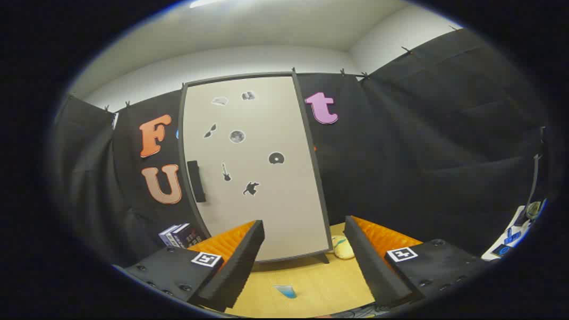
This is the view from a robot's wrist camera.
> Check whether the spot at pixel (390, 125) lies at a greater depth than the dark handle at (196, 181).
yep
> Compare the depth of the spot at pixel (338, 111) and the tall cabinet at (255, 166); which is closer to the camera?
the tall cabinet at (255, 166)
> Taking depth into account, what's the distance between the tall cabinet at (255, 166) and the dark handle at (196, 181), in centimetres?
about 18.5 centimetres
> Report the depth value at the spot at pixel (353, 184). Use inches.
about 44.0 inches
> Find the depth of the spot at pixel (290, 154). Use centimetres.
about 51.6 centimetres
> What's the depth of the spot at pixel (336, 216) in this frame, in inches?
about 42.6 inches
